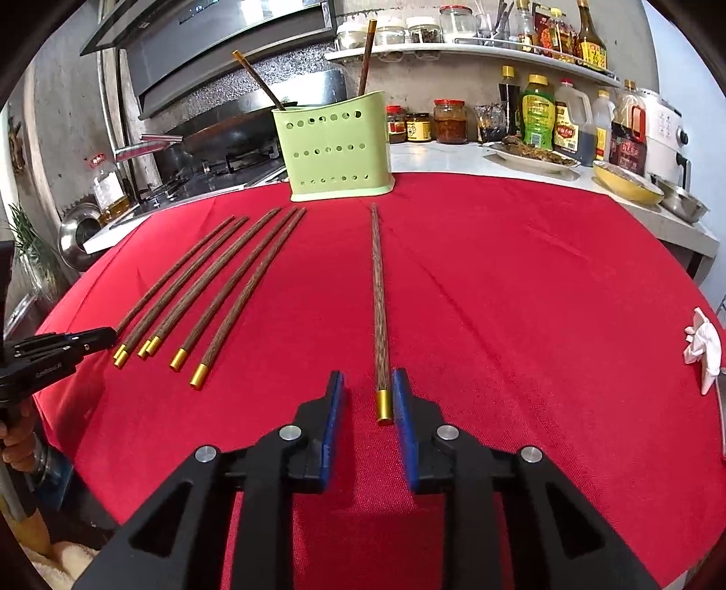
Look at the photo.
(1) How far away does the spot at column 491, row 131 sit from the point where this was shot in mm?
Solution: 582
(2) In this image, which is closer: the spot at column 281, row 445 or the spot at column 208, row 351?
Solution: spot at column 281, row 445
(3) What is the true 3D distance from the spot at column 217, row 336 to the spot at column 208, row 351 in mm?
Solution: 13
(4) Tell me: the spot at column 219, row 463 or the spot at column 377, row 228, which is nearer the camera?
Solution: spot at column 219, row 463
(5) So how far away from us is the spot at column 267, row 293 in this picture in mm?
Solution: 203
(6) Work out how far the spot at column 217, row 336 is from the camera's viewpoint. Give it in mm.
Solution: 167
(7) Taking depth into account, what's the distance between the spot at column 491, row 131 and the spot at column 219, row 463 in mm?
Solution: 827
